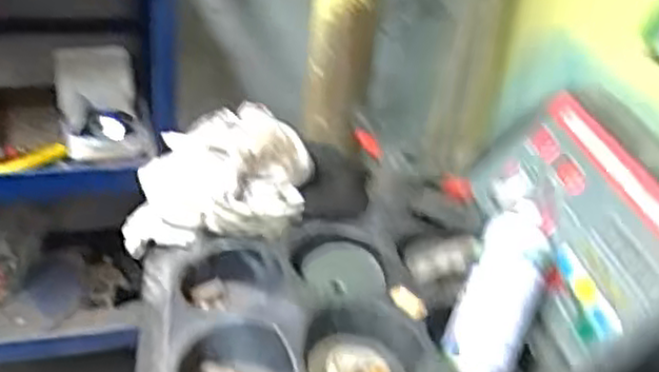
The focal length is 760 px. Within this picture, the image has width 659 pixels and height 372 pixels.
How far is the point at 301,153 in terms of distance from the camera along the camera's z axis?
2.870 ft

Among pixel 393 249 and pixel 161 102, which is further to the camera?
pixel 161 102

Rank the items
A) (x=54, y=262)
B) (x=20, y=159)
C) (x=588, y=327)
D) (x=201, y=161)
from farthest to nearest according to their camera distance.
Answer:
(x=54, y=262) > (x=20, y=159) > (x=201, y=161) > (x=588, y=327)

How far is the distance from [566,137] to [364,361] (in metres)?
0.352

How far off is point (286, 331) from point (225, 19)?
952mm

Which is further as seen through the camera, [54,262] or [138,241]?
[54,262]

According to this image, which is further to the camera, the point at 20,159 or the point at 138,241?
the point at 20,159

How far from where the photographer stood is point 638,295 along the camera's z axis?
71.6 cm

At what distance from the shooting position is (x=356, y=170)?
3.075 feet

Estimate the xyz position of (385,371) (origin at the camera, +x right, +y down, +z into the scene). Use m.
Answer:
(0.055, 0.182, 0.744)

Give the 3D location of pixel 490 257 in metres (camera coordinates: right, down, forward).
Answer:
(0.160, 0.071, 0.757)

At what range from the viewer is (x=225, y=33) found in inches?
62.38

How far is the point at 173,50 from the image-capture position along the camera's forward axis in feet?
3.842

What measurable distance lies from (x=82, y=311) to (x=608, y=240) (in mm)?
1090

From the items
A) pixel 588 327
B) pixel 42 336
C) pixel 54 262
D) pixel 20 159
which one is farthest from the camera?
pixel 54 262

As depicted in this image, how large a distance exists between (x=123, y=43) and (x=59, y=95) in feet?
0.475

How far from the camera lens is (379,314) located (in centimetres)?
75.5

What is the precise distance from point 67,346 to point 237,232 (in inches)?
27.02

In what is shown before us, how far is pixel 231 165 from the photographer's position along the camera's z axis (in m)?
0.853

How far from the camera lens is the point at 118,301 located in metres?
1.537

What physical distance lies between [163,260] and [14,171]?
47.4 centimetres

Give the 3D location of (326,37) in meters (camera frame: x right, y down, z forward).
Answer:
(-0.005, -0.259, 1.322)

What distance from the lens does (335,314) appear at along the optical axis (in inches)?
30.03
